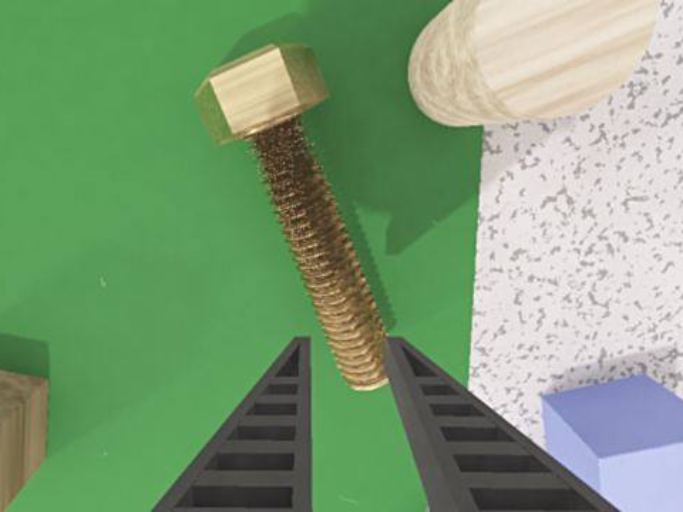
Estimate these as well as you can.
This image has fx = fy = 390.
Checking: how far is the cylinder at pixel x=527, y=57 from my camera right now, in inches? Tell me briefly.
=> The cylinder at pixel x=527, y=57 is at a depth of 3.2 inches.
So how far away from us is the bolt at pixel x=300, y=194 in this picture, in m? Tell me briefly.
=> The bolt at pixel x=300, y=194 has a depth from the camera of 0.110 metres.
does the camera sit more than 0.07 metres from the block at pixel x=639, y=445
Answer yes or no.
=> yes
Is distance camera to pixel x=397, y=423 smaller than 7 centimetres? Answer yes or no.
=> no
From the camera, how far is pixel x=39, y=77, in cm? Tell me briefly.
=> The camera sees pixel x=39, y=77 at a depth of 11.2 centimetres.
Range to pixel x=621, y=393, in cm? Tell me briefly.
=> Relative to the camera, pixel x=621, y=393 sits at a depth of 15.9 centimetres.
